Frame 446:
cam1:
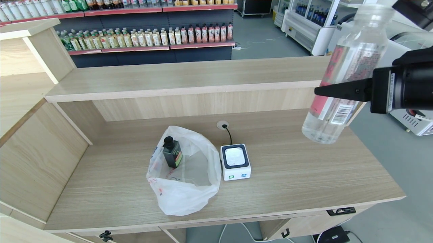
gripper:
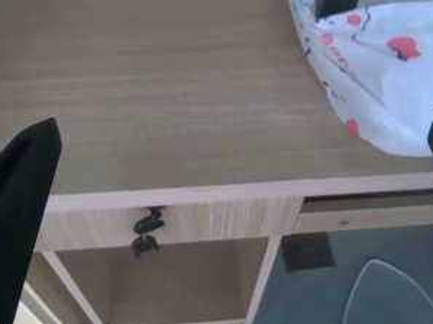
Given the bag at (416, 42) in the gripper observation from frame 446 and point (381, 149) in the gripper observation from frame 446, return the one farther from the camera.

point (381, 149) in the gripper observation from frame 446

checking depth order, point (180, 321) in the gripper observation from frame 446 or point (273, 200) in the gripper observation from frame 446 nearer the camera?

point (273, 200) in the gripper observation from frame 446

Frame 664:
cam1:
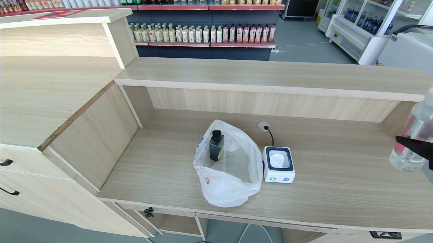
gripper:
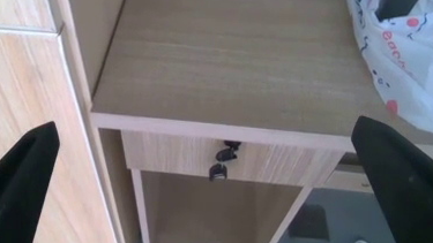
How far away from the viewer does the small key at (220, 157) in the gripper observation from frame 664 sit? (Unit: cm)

49.0

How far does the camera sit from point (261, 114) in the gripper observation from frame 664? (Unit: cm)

46.7

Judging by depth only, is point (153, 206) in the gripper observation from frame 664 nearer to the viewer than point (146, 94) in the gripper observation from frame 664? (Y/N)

N

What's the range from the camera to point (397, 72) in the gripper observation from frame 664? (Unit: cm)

47.4

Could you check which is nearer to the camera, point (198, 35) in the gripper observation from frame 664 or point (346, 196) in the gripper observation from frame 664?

point (198, 35) in the gripper observation from frame 664

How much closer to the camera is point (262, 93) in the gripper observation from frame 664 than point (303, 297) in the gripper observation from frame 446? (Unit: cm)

59.1

